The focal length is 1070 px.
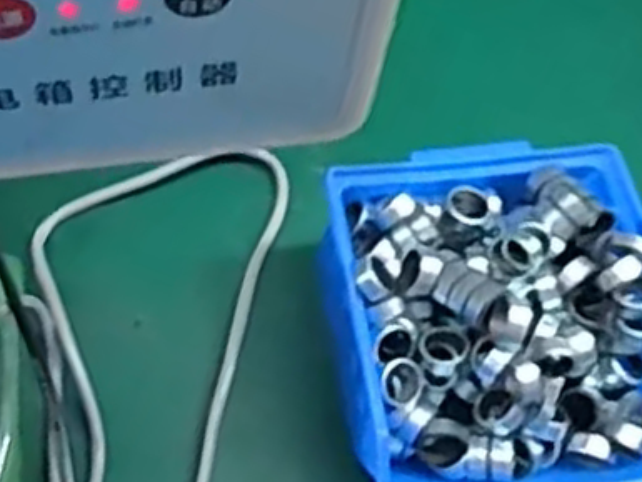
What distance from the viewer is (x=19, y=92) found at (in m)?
0.169

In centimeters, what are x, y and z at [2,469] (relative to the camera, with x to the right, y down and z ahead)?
(-11.5, 8.2, 37.0)

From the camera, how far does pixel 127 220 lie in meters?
0.486

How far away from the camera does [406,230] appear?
429mm

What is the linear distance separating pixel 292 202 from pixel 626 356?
0.510 feet

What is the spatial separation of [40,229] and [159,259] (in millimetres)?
55

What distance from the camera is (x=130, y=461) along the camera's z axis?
0.421 metres

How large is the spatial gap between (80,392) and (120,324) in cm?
4.0

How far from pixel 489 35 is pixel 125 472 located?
0.314 m

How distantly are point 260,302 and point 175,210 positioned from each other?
0.063 metres

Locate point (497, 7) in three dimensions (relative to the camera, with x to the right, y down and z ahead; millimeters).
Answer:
(91, -124, 606)

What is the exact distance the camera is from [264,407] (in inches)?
17.57

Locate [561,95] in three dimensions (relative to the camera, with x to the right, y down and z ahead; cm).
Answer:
(11.9, -7.3, 58.2)

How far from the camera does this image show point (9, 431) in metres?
0.376

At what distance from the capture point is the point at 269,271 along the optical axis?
476mm

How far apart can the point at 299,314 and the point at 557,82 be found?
0.674ft

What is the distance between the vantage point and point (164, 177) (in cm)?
49.9

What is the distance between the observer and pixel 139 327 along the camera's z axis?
459mm
